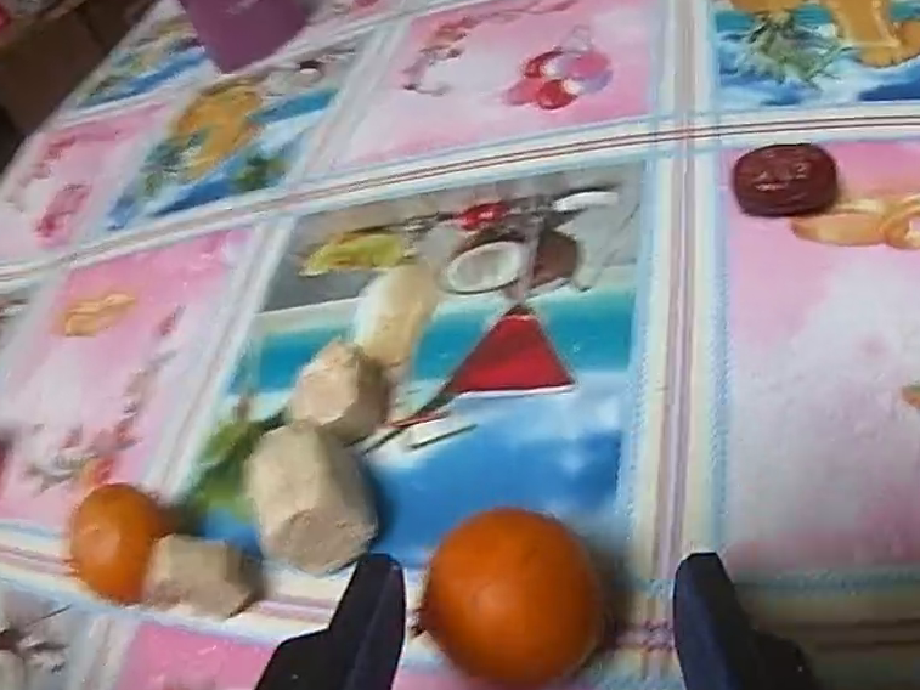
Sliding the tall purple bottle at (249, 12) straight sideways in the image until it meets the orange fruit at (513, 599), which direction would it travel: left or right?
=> Right.
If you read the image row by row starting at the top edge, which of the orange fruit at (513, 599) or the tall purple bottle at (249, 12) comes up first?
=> The tall purple bottle.
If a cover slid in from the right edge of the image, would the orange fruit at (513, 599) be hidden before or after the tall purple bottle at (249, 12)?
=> Before.
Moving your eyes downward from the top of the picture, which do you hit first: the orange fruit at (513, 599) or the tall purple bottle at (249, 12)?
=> The tall purple bottle.
